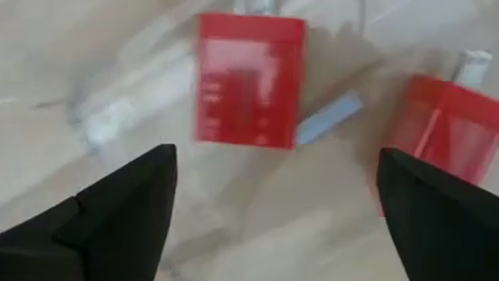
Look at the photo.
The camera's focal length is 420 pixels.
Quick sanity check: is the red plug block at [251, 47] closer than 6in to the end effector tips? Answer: yes
